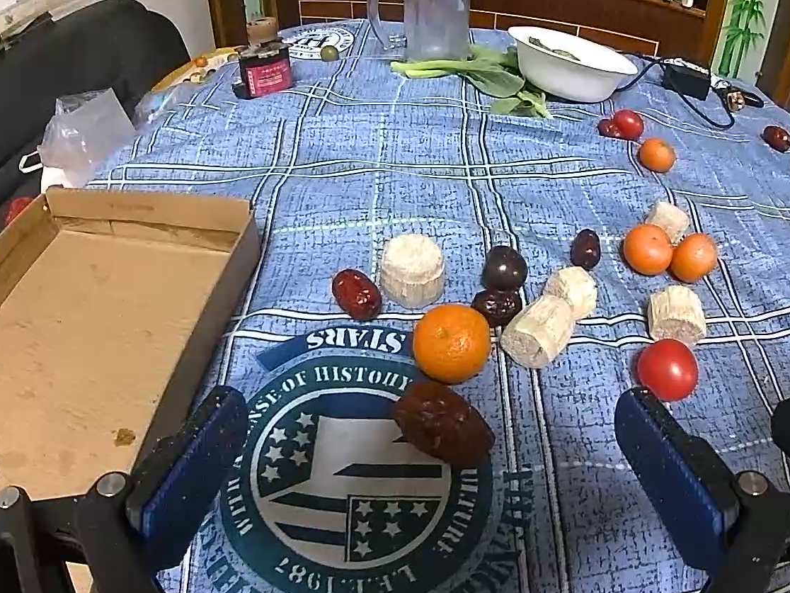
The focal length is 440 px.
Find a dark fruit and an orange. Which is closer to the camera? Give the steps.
Dark fruit: at (506, 271), depth: about 23.1 cm
Orange: at (451, 335), depth: about 18.5 cm
Comparison: 18.5 < 23.1
Closer: orange
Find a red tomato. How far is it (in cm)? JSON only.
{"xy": [667, 367], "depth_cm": 18.0}
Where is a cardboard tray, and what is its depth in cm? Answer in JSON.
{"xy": [70, 348], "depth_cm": 18.1}
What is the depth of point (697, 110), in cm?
43.4
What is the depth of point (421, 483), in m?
0.16
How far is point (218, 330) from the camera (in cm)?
20.0
